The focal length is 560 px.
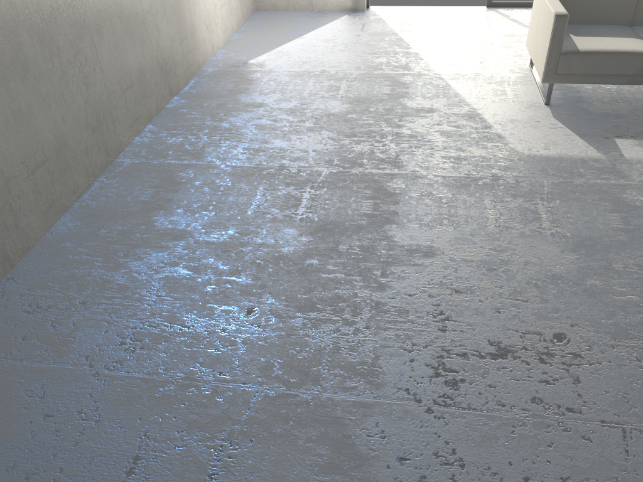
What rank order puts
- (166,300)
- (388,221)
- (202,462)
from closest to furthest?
(202,462) < (166,300) < (388,221)

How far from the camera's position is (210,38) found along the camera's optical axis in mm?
4806

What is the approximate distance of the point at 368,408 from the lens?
1871 mm

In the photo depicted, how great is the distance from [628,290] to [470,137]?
4.82 feet

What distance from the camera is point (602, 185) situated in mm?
2945

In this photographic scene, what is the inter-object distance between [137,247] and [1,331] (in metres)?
0.67

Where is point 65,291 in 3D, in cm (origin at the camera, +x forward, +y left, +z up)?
(241, 111, -22)

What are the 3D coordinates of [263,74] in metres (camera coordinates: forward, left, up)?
(4.47, 0.47, 1.34)

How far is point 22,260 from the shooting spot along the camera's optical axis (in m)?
2.60

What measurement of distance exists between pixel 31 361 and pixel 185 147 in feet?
5.72

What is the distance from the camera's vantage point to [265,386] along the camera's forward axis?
6.44 feet

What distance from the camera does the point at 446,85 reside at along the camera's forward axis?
4.14 metres

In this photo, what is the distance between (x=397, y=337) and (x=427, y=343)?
113mm

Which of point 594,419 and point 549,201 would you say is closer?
point 594,419

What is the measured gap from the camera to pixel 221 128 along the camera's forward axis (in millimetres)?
3678

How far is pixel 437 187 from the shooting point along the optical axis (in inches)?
118

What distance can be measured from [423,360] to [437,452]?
37 cm

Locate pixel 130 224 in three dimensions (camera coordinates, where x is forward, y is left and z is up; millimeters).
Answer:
(2815, 966, 84)

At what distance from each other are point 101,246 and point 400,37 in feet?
11.7

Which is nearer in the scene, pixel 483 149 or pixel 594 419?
pixel 594 419

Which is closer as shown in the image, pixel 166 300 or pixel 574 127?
pixel 166 300

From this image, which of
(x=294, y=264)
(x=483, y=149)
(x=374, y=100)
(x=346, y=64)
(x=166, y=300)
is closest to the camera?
(x=166, y=300)

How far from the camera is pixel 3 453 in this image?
1787 mm
